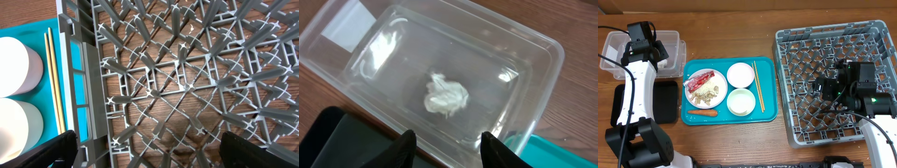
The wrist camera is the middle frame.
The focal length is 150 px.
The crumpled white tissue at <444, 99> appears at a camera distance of 10.0 inches.
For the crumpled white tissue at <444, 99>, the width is 2.8 inches.
